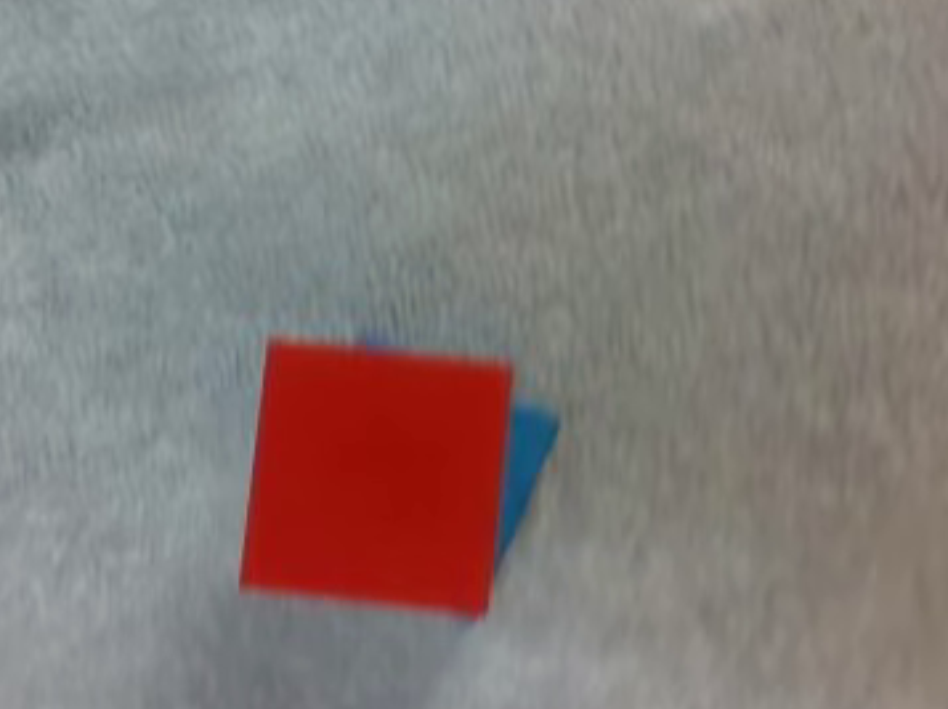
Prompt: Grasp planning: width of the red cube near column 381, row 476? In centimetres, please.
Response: 3.9

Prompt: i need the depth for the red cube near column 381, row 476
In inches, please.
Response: 10.0

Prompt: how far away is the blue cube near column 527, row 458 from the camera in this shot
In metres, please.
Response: 0.315

